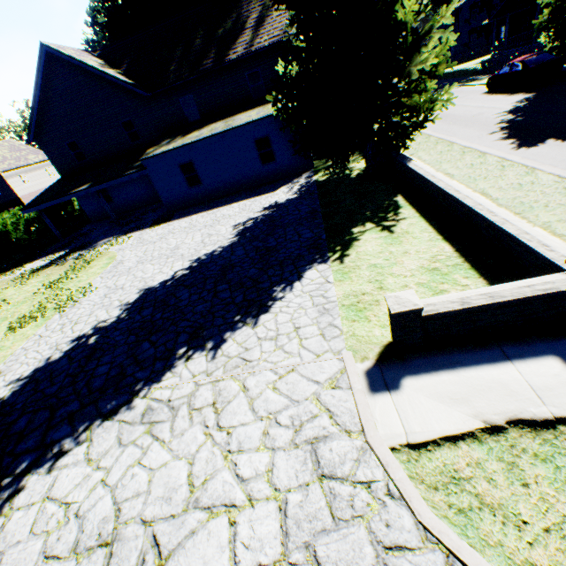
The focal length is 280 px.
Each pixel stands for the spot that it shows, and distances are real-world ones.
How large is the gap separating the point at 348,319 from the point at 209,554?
402 centimetres

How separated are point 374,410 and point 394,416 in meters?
0.27

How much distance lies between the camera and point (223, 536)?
3.29m

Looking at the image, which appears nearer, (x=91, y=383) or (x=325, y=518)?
(x=325, y=518)

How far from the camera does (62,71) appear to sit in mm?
19359

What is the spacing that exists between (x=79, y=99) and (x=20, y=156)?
34741mm

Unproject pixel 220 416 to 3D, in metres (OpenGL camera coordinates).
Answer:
(-1.02, -2.19, -4.65)

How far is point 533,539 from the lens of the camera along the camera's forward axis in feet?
8.35

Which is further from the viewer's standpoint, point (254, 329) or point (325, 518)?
point (254, 329)

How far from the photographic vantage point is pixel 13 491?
15.0ft

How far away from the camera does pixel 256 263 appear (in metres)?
8.98

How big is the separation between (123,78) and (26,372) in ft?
68.4

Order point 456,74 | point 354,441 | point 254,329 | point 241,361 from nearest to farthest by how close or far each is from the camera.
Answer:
1. point 354,441
2. point 241,361
3. point 254,329
4. point 456,74

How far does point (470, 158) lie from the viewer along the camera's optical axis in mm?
10695

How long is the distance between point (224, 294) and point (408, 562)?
6435 mm

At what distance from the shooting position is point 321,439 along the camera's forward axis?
12.6 ft

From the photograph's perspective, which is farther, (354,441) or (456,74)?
(456,74)

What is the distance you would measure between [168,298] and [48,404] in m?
3.71

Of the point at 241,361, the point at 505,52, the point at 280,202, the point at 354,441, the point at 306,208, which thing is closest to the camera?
the point at 354,441

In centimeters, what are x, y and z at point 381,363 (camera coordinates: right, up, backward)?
(158, -128, -452)

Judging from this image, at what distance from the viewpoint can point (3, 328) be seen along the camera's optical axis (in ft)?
34.9

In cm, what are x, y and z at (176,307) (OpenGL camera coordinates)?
(-306, -70, -813)

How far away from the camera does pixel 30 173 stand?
42438 millimetres
